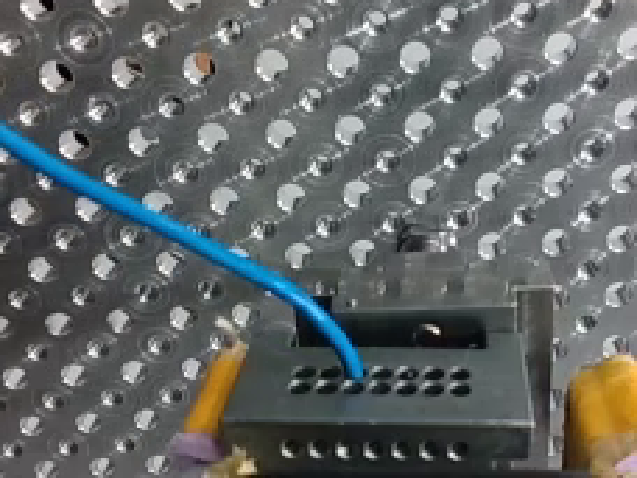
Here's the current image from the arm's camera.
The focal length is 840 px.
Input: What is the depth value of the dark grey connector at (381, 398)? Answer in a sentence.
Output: The camera is 12.4 cm from the dark grey connector at (381, 398).
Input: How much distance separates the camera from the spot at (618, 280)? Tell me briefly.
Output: 25.6 cm from the camera.
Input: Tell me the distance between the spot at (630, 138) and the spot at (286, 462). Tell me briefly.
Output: Around 15.7 cm, point to point.
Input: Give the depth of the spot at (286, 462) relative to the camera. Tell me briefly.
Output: Roughly 12.7 cm from the viewpoint.
